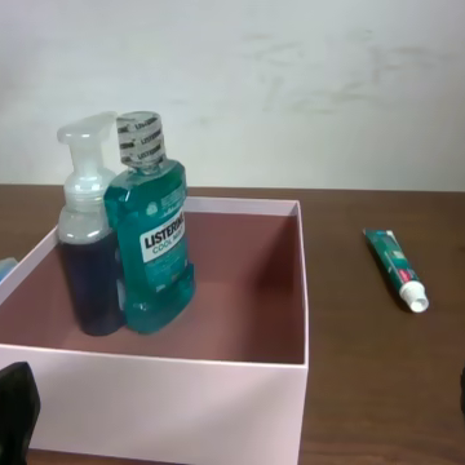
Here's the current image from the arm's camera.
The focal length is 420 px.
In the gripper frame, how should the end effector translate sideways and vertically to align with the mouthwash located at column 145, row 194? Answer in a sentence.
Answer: Aligning the claw with the mouthwash located at column 145, row 194 in the gripper's frame takes 67 millimetres left and 29 millimetres down.
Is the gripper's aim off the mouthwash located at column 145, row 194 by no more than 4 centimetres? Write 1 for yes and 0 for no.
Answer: 0
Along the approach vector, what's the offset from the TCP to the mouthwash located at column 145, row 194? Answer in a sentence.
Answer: Along the tool axis, the mouthwash located at column 145, row 194 sits beyond the tool tip by 209 millimetres.
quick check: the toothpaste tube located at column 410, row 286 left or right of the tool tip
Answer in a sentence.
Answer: Measured against the claw, the toothpaste tube located at column 410, row 286 lies right.
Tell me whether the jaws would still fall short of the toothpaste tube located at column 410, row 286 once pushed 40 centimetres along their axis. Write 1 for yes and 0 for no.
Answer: 0
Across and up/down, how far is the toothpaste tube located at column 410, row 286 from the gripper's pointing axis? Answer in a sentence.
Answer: The alignment correction needed for the toothpaste tube located at column 410, row 286 in the gripper's frame is 155 millimetres right and 132 millimetres down.
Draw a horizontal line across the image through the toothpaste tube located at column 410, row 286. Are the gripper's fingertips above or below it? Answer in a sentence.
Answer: The gripper's fingertips appear below the toothpaste tube located at column 410, row 286 in the image.
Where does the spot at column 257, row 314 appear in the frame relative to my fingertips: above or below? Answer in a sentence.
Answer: In the frame, the spot at column 257, row 314 is above the fingertips.
